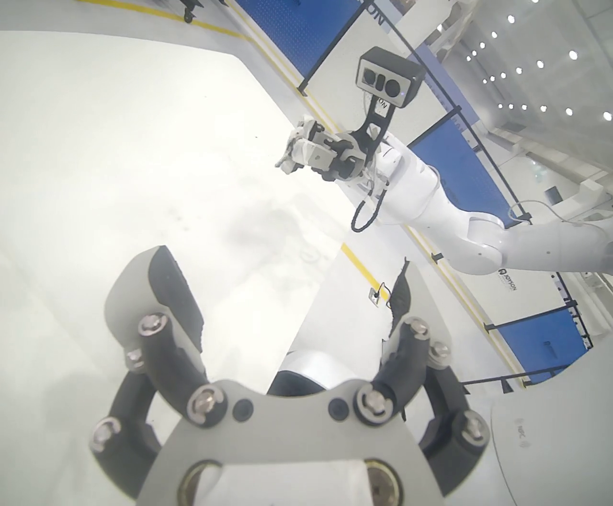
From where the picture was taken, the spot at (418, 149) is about 8.7 ft away.
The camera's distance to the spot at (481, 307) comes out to 10.9 ft.
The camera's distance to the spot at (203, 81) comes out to 1.6 ft.
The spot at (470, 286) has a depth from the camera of 10.6 ft.
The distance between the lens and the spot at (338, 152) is 0.8 ft.
